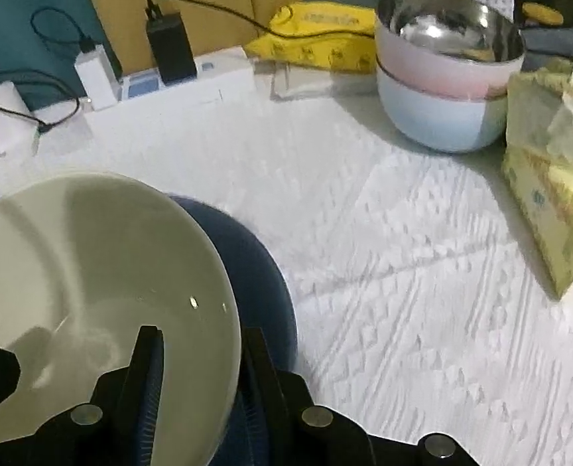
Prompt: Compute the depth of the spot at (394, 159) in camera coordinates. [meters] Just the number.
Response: 0.314

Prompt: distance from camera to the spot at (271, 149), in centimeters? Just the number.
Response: 33.9

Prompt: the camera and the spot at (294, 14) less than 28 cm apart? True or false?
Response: false

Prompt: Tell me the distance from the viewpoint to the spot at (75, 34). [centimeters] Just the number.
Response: 39.4

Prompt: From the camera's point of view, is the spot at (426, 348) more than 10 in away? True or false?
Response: false

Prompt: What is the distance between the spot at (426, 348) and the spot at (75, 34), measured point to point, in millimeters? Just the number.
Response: 475

